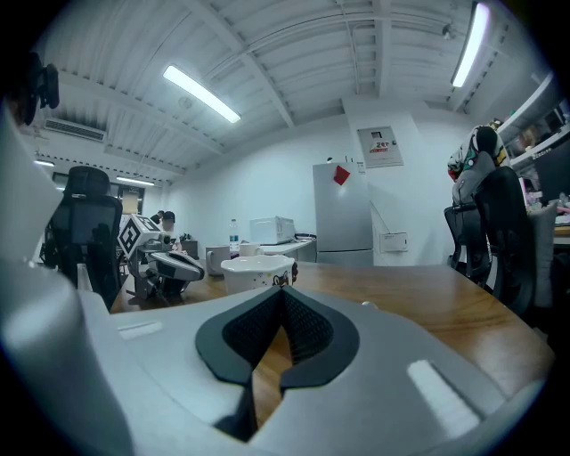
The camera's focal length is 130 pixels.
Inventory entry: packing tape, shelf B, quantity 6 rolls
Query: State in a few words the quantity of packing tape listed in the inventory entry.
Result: 6 rolls
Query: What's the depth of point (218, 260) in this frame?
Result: It's 39.5cm away.
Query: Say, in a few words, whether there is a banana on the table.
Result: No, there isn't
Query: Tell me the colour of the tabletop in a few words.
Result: Wood brown
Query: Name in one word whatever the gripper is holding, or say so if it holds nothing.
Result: Nothing
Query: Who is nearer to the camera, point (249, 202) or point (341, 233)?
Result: Point (341, 233) is the nearer one.
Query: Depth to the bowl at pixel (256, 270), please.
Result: That's 14.0cm.
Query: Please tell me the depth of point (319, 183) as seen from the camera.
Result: It's roughly 117.6cm from the lens.
